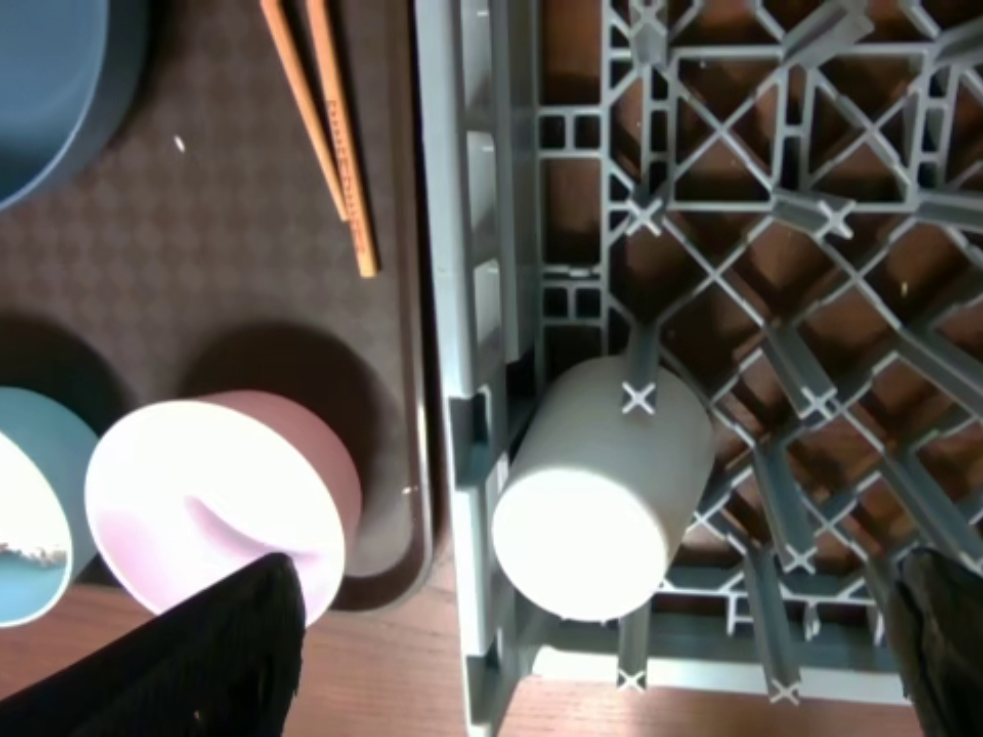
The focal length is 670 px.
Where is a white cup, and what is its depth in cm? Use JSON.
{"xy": [592, 492], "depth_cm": 20.7}
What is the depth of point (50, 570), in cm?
34.2
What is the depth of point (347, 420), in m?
0.318
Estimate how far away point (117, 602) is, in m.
0.371
